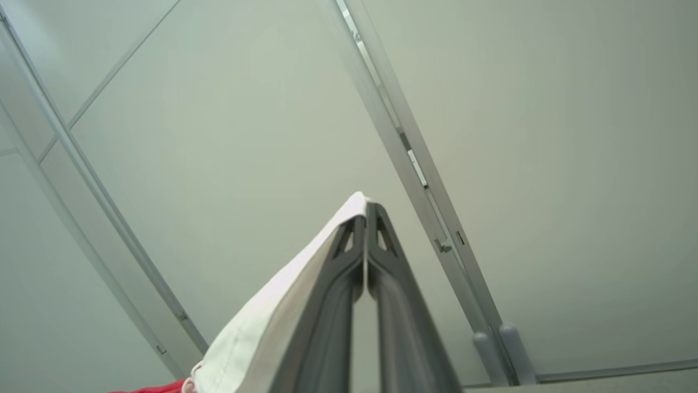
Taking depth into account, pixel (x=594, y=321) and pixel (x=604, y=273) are eleven centimetres apart.
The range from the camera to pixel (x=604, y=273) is fifty-one centimetres.
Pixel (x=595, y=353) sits fifty-seven centimetres from the camera.
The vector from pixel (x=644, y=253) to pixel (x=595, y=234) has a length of eight centimetres.
